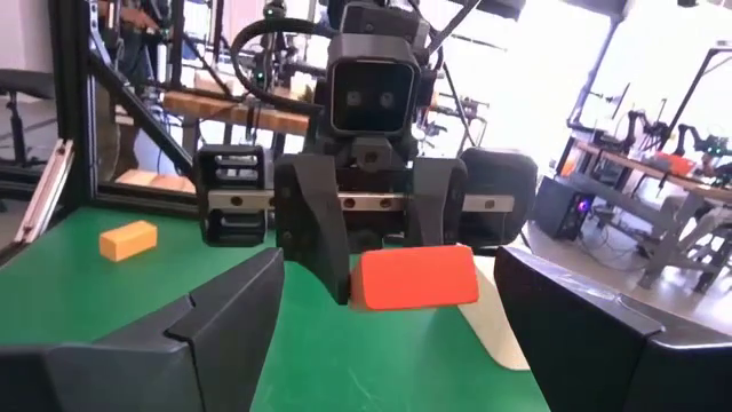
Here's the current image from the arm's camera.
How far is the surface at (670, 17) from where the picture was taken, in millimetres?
Approx. 3591 millimetres
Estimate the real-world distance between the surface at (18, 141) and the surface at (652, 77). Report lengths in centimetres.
Approx. 519.1 centimetres
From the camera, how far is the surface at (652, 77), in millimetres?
Approx. 3600 millimetres
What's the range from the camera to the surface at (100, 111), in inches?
Approx. 21.2 inches
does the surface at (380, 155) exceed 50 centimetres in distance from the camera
No
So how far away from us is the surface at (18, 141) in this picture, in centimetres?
Approx. 228.2 centimetres
